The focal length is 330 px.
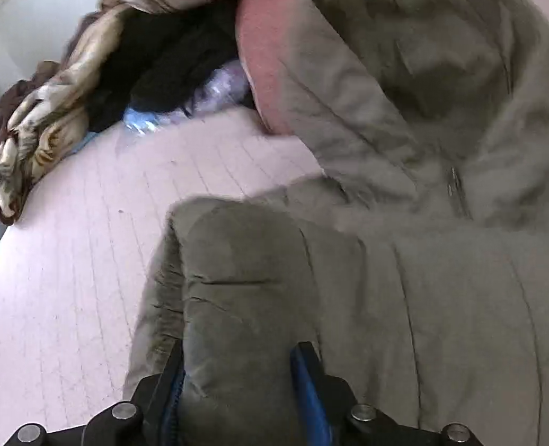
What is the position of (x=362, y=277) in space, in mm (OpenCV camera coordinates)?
(53, 31, 189)

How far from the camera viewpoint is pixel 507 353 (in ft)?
0.467

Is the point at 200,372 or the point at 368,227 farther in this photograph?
the point at 368,227

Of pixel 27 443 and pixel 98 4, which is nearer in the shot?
pixel 27 443

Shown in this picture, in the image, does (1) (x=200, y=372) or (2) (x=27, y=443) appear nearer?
(2) (x=27, y=443)

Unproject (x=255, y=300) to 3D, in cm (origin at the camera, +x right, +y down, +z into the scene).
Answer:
(-0.7, 3.0, 12.5)

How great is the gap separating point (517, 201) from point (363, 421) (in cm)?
25.2

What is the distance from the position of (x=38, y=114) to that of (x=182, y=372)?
25.35 inches

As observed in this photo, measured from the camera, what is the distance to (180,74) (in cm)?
49.5

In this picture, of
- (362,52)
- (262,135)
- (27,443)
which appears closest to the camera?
(27,443)

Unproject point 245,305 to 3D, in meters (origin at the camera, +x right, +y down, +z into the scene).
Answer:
(-0.011, 0.032, 0.121)

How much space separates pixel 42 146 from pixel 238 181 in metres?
0.458

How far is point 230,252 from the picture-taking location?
13.3 cm

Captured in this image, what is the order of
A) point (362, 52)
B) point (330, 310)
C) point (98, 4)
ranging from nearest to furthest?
point (330, 310), point (362, 52), point (98, 4)

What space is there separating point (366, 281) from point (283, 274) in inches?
2.76

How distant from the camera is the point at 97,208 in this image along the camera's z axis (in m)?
0.428

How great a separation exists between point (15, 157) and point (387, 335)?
721 mm

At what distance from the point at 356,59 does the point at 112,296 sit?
33.6cm

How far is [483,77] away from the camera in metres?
0.264

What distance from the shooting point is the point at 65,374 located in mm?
263

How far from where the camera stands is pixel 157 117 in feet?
1.660

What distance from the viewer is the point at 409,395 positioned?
0.144 m

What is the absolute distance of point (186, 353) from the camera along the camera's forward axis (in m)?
0.104
